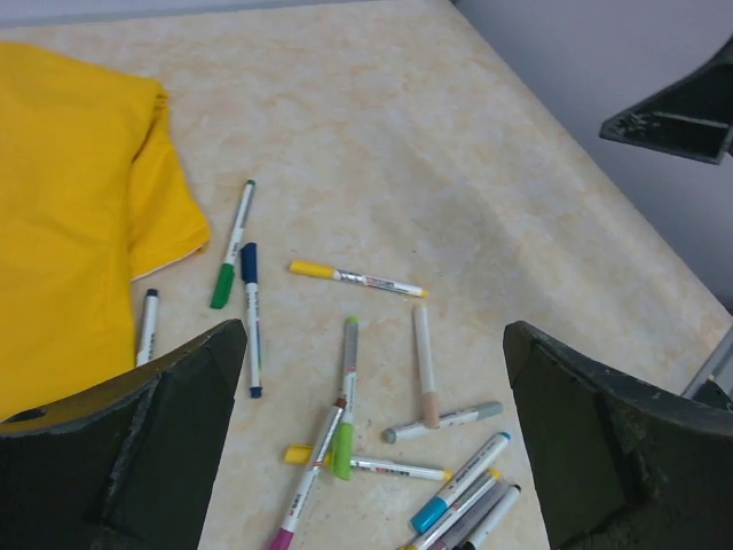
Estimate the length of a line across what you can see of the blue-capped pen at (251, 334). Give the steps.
Real size: about 14.0 cm
Endpoints: (247, 243), (255, 398)
Apparent size = sqrt((255 - 247)^2 + (398 - 243)^2) = 155 px
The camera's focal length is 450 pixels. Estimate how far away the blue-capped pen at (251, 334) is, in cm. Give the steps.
Distance = focal length * real size / apparent size = 450 * 14.0 / 155 = 40.6 cm
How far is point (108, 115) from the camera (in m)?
0.38
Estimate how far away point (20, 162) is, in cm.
32.4
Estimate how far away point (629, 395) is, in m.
0.08
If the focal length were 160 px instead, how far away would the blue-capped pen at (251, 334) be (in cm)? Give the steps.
Distance = focal length * real size / apparent size = 160 * 14.0 / 155 = 14.5 cm
